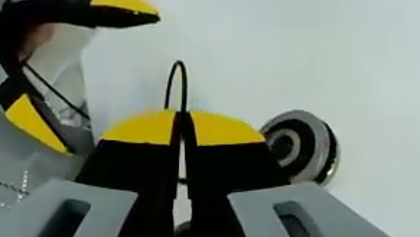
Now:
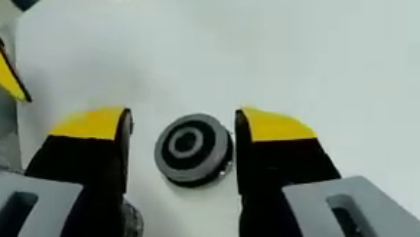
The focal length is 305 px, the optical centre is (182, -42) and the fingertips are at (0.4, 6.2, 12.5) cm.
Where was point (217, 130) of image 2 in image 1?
[315, 129]
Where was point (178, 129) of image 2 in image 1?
[271, 133]
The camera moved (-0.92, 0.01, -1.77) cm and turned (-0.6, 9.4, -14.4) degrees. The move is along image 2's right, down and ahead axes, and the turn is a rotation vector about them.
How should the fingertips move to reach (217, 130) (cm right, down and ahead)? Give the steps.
Match in image 1: (315, 129)
Lens distortion: too large to triangulate
Depth by eye ≈ 13.7 cm
Right of the camera ≈ 1.8 cm
Down from the camera ≈ 8.8 cm
From the fingertips = (right, down, depth) - fingertips = (1.8, 8.8, 13.7) - (0.4, 6.2, 12.5) = (1.4, 2.6, 1.2) cm
Between the fingers? no
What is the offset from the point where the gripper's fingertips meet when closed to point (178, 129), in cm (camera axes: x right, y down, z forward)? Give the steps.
Match in image 1: (271, 133)
Lens distortion: too large to triangulate
Depth by eye ≈ 14.8 cm
Right of the camera ≈ -0.2 cm
Down from the camera ≈ 9.3 cm
From the fingertips = (right, down, depth) - fingertips = (-0.2, 9.3, 14.8) - (0.4, 6.2, 12.5) = (-0.6, 3.1, 2.3) cm
Between the fingers? no
